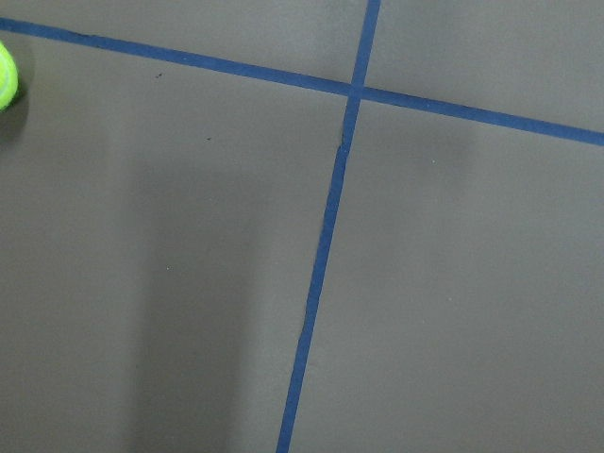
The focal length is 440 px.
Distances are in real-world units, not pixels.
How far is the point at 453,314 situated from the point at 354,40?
237mm

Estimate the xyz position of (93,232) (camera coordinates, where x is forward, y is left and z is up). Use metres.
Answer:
(0.362, 0.174, -0.006)

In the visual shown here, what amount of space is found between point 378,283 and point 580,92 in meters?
0.223

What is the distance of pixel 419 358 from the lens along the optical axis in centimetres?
36.0

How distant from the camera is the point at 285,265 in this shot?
1.181 ft

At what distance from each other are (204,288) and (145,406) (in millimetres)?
112

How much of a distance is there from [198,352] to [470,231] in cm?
24.5

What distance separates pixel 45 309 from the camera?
1.199 feet

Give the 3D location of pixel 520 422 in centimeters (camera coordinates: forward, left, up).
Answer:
(36.0, -18.0, -16.3)

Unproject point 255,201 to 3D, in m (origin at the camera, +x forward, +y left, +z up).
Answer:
(0.358, 0.039, 0.019)

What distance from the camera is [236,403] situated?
366 mm

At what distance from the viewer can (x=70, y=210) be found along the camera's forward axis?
0.362 meters

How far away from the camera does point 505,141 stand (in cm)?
35.2

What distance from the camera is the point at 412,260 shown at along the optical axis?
1.172 ft

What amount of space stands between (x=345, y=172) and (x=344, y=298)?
0.341 ft

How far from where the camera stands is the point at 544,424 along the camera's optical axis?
360 mm

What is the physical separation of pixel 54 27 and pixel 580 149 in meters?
0.440

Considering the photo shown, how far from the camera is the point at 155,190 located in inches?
14.17
